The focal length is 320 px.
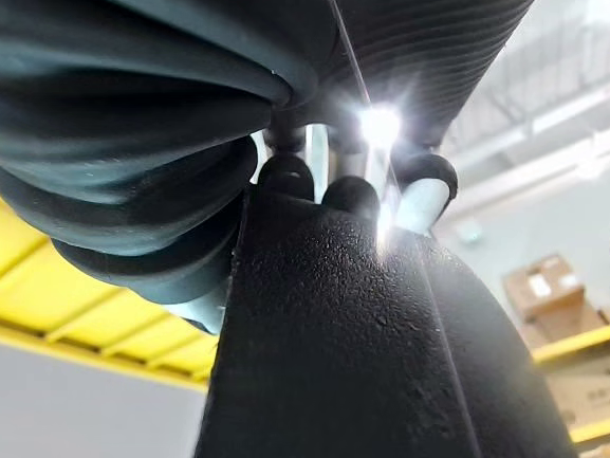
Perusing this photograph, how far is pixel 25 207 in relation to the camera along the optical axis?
0.06m

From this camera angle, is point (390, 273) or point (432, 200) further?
point (432, 200)

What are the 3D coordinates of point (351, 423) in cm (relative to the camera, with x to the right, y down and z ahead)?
(0.7, 3.0, 4.8)

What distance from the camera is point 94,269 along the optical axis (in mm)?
72

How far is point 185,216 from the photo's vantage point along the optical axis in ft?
0.22

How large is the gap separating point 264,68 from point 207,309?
0.238ft

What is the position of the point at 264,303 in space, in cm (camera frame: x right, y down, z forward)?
(-0.8, 1.5, 6.2)

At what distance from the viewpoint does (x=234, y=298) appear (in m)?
0.06

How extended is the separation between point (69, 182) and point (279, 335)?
4.5 centimetres

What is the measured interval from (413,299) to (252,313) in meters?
0.04

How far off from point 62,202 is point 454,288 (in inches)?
3.50

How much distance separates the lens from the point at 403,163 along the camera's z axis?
0.389 ft

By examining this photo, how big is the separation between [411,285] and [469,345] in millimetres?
17

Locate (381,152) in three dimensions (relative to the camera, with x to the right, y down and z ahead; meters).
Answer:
(0.027, -0.027, 0.118)

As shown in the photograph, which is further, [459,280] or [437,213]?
[437,213]

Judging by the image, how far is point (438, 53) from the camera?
88 millimetres

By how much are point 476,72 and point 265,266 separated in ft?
0.27

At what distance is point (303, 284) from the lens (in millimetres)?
68

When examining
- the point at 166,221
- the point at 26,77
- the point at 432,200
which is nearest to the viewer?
the point at 26,77

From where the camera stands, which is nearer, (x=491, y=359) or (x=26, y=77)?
(x=26, y=77)

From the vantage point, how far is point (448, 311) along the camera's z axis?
2.91 inches

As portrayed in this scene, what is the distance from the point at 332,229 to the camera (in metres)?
0.08

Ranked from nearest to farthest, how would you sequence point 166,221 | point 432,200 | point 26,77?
point 26,77, point 166,221, point 432,200
